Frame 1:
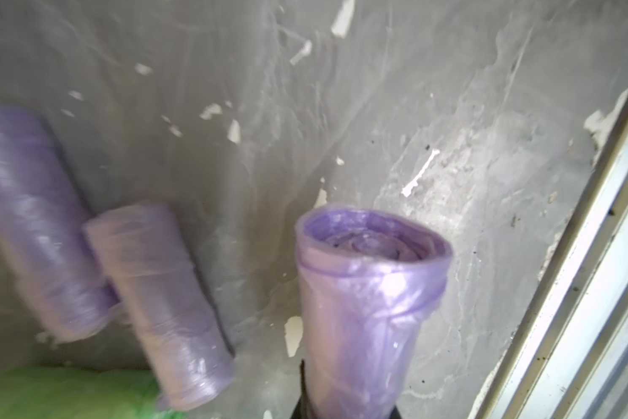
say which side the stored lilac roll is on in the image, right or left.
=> left
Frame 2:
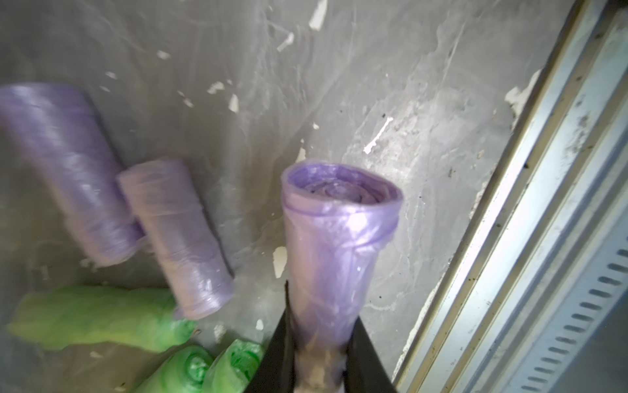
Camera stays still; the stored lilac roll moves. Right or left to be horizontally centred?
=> right
